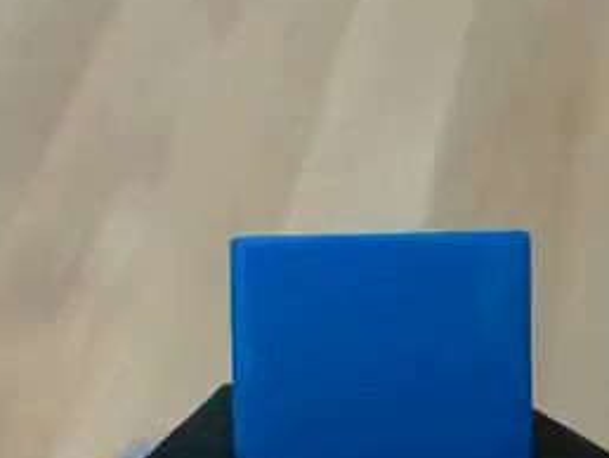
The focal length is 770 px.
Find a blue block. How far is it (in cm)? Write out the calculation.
Location: (381, 319)
Edges: (233, 414), (528, 410)
Size in the image = √((528 - 233)² + (414 - 410)²) = 295 px
Real size ≈ 3.2 cm
Depth = focal length × real size / size in the image = 770 × 3.2 / 295 = 8.4 cm
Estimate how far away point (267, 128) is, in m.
0.282
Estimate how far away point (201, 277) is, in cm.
25.5
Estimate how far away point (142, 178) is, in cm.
27.4
